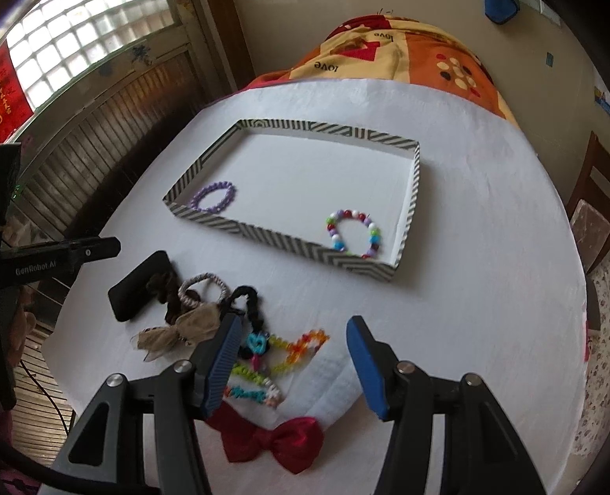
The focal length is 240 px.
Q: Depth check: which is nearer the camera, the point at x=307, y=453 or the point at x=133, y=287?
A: point at x=307, y=453
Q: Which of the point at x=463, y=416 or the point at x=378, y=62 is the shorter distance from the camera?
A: point at x=463, y=416
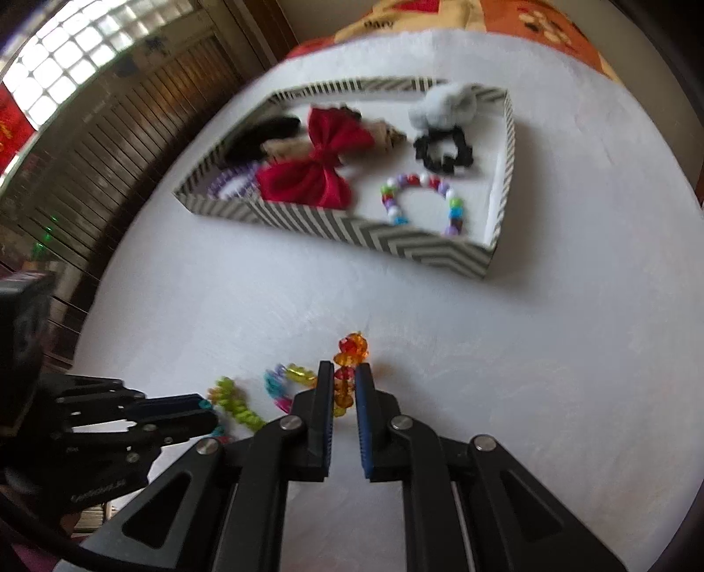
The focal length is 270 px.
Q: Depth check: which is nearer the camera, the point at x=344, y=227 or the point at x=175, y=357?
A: point at x=344, y=227
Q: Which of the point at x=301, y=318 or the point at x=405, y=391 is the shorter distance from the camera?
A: point at x=405, y=391
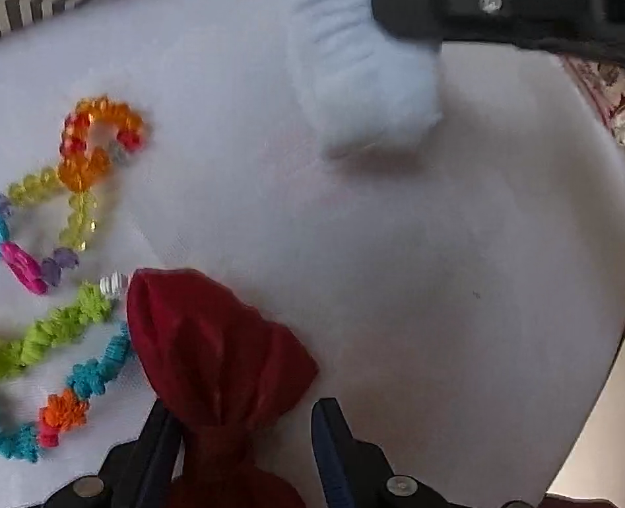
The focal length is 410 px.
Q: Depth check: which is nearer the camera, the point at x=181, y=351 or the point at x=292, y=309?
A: point at x=181, y=351
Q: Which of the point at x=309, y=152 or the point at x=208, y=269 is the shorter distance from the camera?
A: point at x=208, y=269
